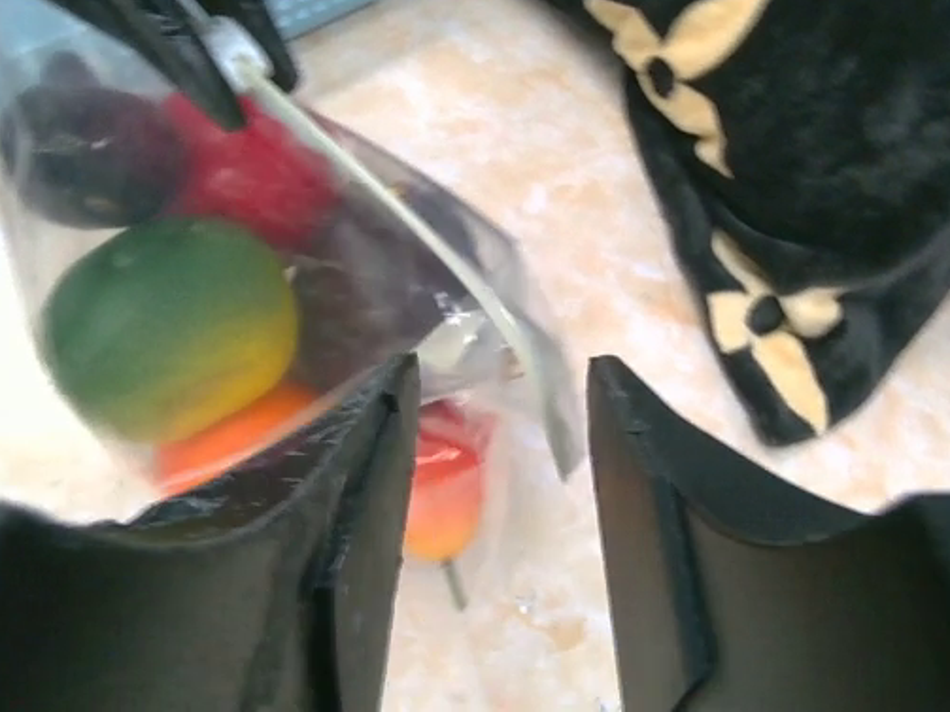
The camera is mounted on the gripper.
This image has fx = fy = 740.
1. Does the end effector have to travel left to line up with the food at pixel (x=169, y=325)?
yes
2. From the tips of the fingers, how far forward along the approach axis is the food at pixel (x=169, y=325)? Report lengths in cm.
4.5cm
